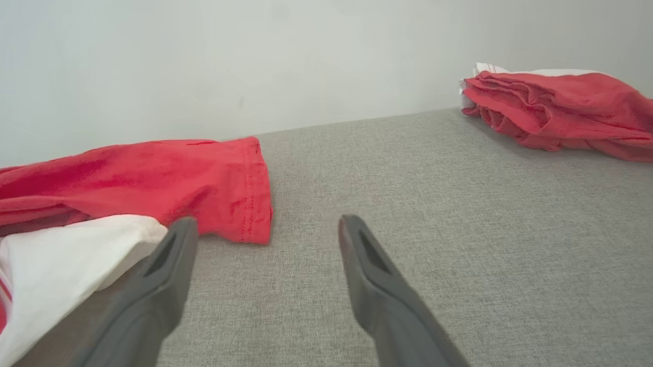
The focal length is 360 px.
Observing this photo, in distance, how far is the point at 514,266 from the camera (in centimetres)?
20.9

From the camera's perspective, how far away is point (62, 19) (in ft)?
1.643

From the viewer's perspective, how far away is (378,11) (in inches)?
21.13

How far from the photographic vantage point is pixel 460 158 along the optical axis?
1.047 feet

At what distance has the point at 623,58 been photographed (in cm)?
58.7

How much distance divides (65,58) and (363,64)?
470 mm

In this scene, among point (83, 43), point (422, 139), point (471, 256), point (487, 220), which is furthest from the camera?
point (83, 43)

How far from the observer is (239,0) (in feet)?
1.685

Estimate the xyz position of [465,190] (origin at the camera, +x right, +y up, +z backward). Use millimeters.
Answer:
(102, -6, -275)

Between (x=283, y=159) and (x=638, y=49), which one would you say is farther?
(x=638, y=49)

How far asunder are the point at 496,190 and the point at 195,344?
23.0cm

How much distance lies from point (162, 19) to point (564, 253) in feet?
1.836

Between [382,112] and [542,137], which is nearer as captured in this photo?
[542,137]

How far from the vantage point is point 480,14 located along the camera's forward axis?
0.548 metres

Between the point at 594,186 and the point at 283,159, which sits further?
the point at 283,159

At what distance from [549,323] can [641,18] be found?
1.963 ft

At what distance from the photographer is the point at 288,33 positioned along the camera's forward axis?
53.9cm

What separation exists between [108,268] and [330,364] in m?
0.124

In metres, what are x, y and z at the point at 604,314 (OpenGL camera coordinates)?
(0.136, -0.065, -0.181)

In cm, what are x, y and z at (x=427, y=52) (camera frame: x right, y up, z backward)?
(14.8, 19.4, -56.7)

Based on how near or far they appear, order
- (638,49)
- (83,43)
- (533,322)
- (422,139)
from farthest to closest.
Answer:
1. (638,49)
2. (83,43)
3. (422,139)
4. (533,322)

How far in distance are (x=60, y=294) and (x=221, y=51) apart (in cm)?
46.4

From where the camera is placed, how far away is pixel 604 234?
228 mm
